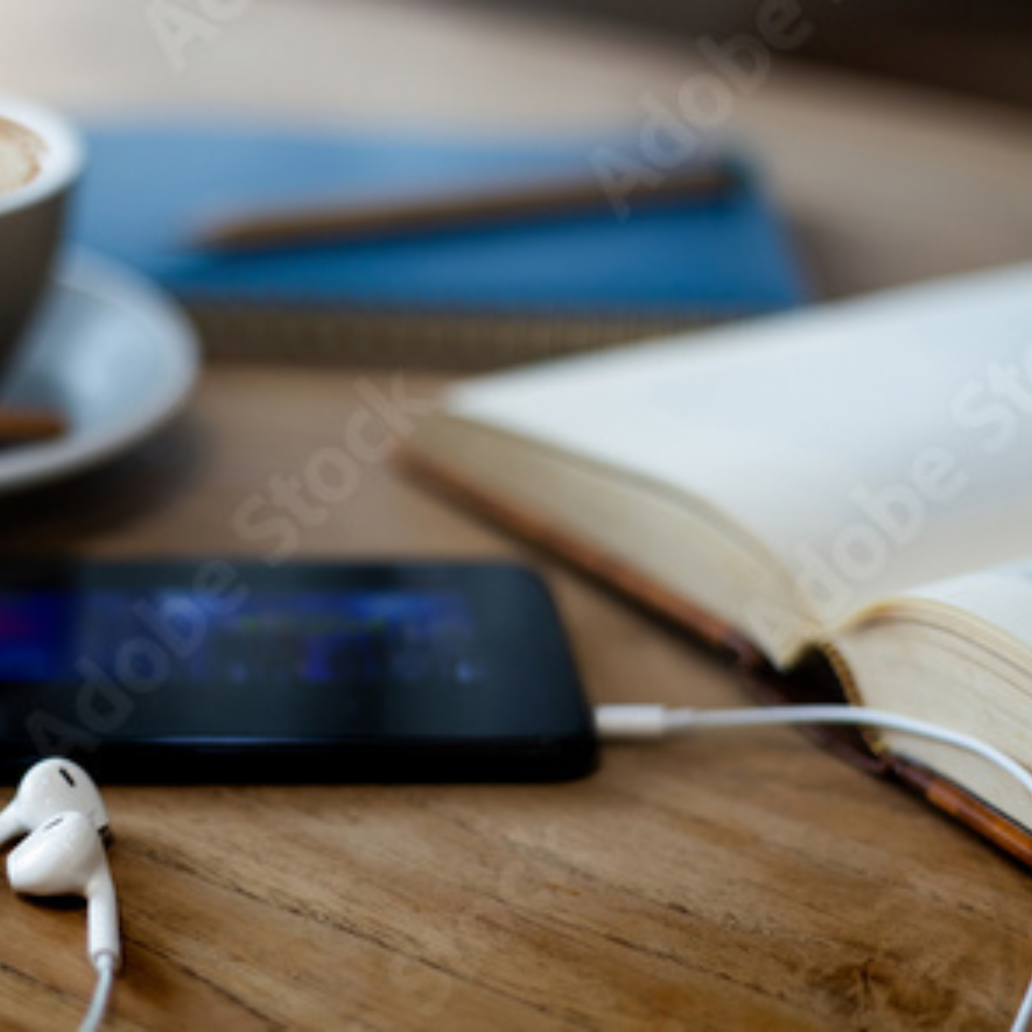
Between the white earbud @ 22,820 and the blue notebook @ 428,267, the nearer to the camera turns out to be the white earbud.
The picture puts the white saucer @ 54,369 at a depth of 554 millimeters.
The pen on notebook @ 460,211 appears at a camera distance of 618 millimeters.
